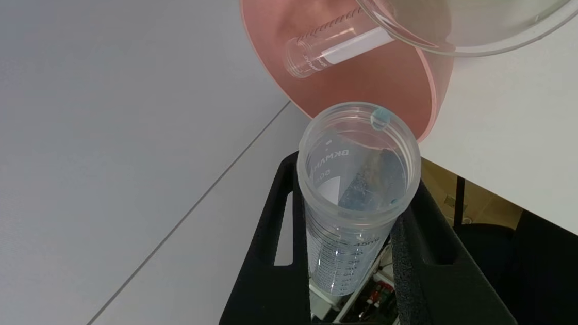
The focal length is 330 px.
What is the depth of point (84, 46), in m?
0.21
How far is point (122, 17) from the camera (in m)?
0.22
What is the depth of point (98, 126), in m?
0.25
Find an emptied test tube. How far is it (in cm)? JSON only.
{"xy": [351, 35], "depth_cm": 21.5}
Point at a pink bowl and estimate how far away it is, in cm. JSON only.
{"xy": [395, 77], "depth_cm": 26.1}
